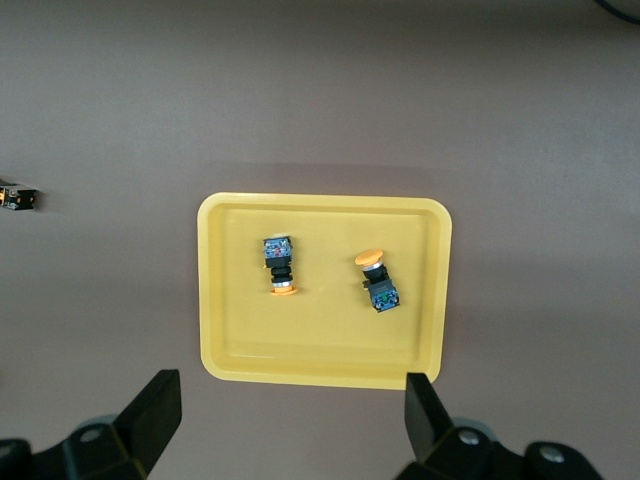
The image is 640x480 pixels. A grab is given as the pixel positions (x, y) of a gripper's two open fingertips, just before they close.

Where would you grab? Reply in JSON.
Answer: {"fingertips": [[262, 264], [300, 261]]}

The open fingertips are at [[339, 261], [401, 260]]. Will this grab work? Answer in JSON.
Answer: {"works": true}

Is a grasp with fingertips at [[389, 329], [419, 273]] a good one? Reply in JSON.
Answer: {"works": false, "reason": "slips"}

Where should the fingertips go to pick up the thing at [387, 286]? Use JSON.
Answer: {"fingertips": [[355, 286], [396, 272]]}

